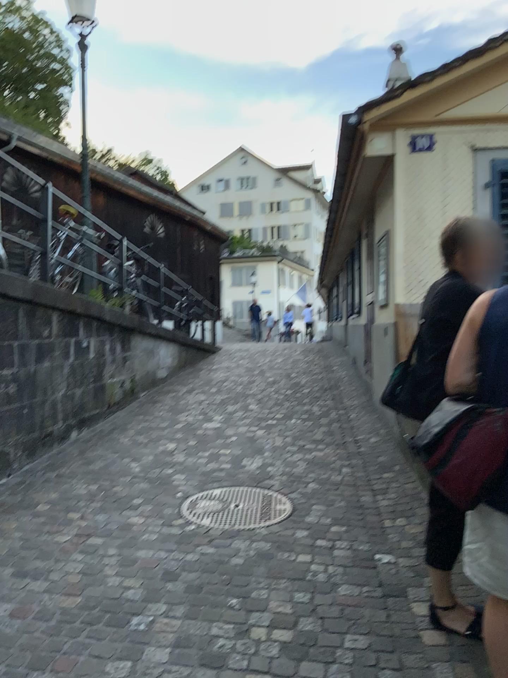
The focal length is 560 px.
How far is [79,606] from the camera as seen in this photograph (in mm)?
2484

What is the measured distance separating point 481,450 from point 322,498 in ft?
7.92

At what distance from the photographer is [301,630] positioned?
232 centimetres

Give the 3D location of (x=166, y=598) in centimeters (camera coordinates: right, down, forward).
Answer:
(-39, 121, 256)

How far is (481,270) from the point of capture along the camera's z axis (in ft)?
7.27

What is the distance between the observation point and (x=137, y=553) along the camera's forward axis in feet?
9.85

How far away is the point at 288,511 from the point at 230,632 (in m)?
1.36

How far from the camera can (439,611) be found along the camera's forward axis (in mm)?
2330

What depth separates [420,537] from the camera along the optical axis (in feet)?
10.5

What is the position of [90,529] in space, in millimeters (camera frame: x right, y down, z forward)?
(-959, 1165, 3309)

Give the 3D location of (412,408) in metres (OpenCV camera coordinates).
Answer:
(0.67, 0.32, 2.37)

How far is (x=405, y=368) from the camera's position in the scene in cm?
234

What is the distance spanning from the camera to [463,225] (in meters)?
2.23

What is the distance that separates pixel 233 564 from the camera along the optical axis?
2889 mm

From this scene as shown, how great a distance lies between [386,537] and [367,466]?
1.34 metres

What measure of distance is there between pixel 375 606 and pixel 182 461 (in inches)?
97.0

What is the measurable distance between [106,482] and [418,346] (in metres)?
2.78
